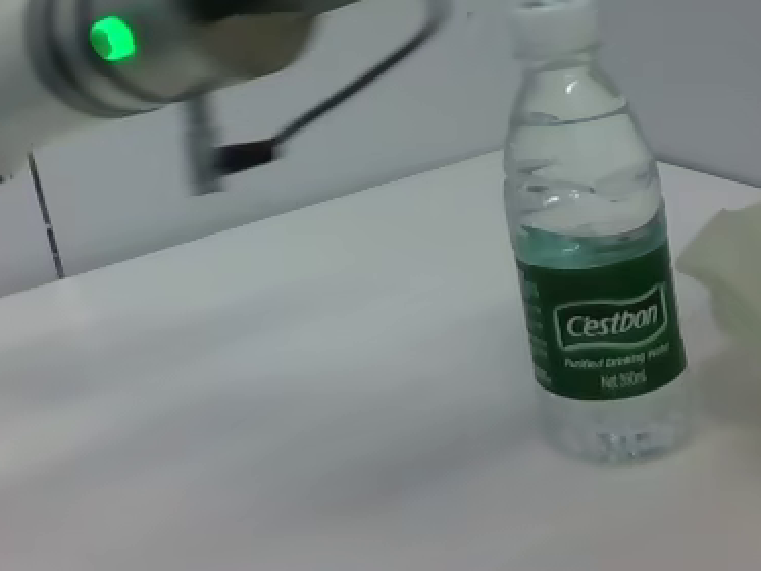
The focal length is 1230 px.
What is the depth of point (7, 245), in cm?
85.5
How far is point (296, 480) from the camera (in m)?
0.518
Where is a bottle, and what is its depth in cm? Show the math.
Pixel: (584, 196)
Opposite edges: (512, 242), (663, 217)
Size in the image = √((663 - 512)² + (242 - 217)²) = 153 px
True size ≈ 5.7 cm
Distance = focal length · true size / size in the image = 1230 · 5.7 / 153 = 45.8 cm
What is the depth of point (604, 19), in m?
0.893
